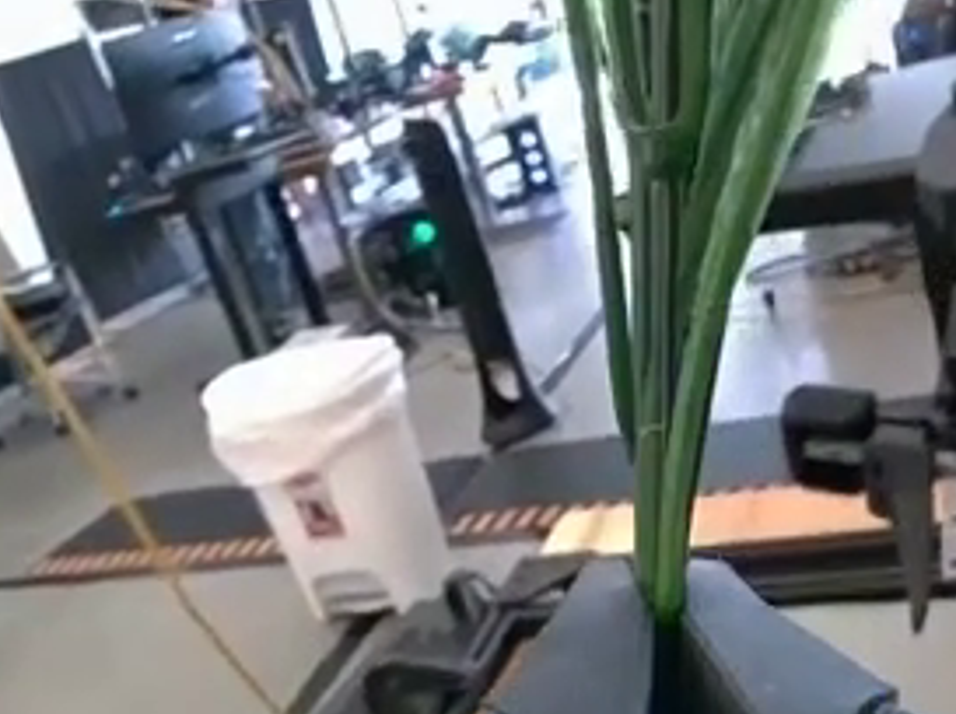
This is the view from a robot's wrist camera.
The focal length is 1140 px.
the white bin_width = 0.37 m
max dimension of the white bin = 0.65 m
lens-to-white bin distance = 2.45 m
